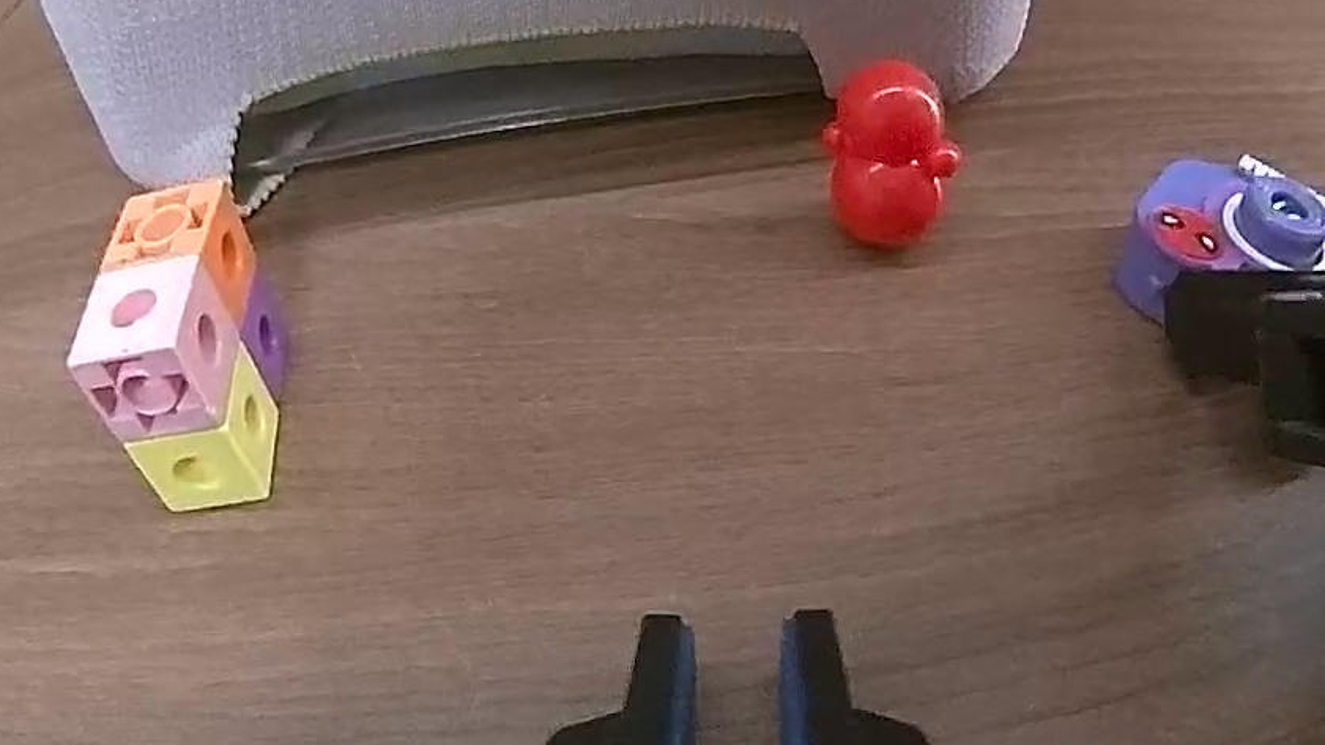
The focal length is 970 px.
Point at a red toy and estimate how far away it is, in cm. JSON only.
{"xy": [886, 147], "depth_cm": 17.3}
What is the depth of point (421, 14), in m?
0.17
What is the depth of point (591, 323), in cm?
17.6
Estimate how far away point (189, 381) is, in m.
0.13
